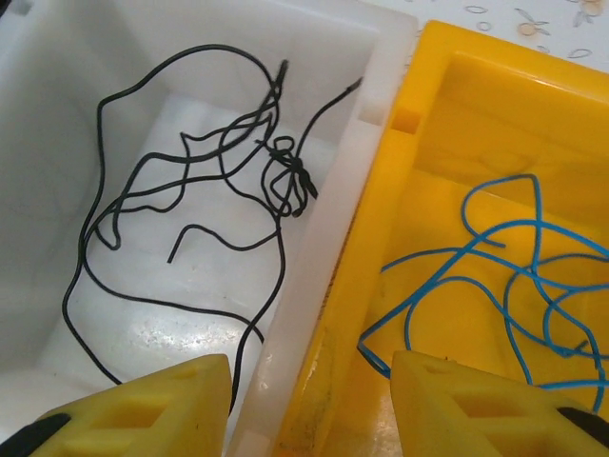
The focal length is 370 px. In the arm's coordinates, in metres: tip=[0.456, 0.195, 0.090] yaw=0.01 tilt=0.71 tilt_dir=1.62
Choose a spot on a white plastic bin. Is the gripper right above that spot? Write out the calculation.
White plastic bin: at (74, 51)
Going straight down, the gripper lands at: (312, 369)
Error right in the image: about -0.083 m
Error up in the image: about 0.106 m
Image right, in the arm's axes = (cos(yaw), sin(yaw)) = (cos(0.01), sin(0.01)) = (1.000, 0.010)
Image up, in the arm's axes = (-sin(yaw), cos(yaw)) = (-0.010, 1.000)
Move = error right * image right + error up * image up = -0.083 * (1.000, 0.010) + 0.106 * (-0.010, 1.000) = (-0.084, 0.105) m
New position = tip + move = (0.456, 0.195) + (-0.084, 0.105) = (0.372, 0.300) m
Length of the move = sqrt((-0.084)^2 + 0.105^2) = 0.134 m
Lined up (within 0.02 m)? 0.134 >= 0.02, so no
